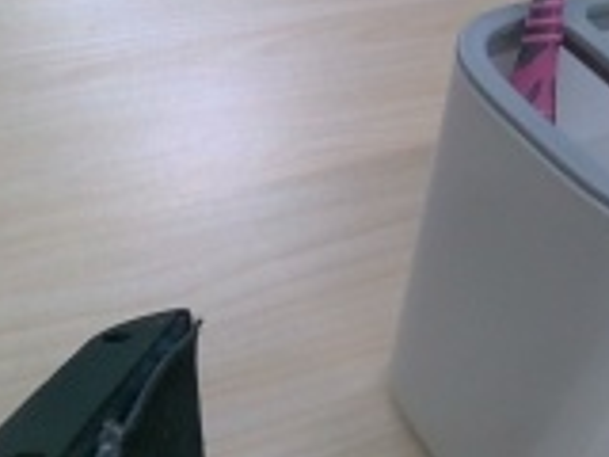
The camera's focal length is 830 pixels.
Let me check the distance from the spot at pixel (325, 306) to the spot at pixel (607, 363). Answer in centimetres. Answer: 11.6
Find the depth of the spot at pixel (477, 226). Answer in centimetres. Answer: 17.1
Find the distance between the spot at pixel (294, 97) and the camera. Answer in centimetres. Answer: 34.9
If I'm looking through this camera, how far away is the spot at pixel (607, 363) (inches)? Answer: 6.3
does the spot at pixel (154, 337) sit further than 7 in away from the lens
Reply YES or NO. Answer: NO
